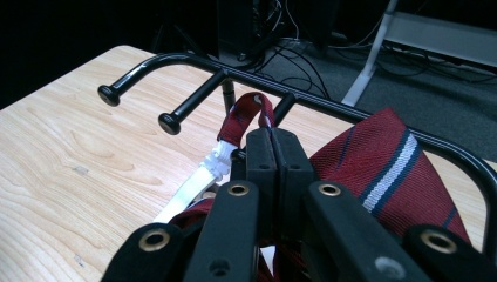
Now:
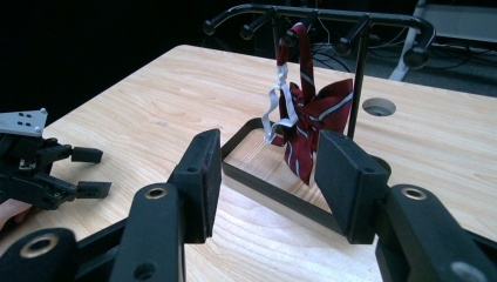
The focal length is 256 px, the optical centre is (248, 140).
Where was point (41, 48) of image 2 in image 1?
out of view
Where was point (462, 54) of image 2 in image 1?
[421, 62]
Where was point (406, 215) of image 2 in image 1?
on the gripper
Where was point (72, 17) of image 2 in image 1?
out of view
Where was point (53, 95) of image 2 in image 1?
out of view
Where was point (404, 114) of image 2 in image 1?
hidden
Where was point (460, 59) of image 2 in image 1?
[419, 67]
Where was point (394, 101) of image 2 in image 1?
hidden
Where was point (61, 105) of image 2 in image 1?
out of view
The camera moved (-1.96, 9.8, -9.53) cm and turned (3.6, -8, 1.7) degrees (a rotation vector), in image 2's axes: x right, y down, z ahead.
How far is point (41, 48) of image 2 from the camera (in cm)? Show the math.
In image 1: out of view, so can't triangulate
Depth by eye ~ 86.8 cm
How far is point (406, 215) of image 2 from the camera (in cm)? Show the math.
In image 1: it moves with the camera, so can't triangulate
Depth by eye ~ 6.0 cm
